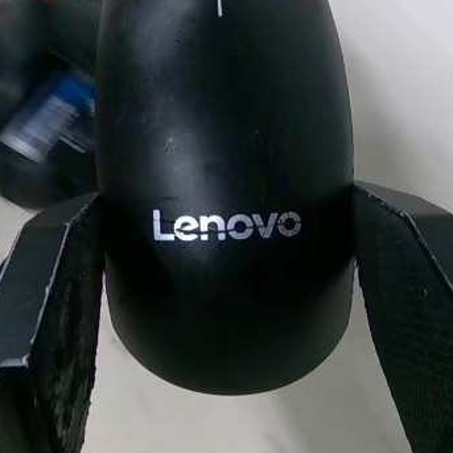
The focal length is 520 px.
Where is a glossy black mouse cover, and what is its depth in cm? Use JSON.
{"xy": [222, 106], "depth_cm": 8.9}
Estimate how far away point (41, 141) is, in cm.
16.7
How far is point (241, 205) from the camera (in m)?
0.085
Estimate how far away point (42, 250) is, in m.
0.070
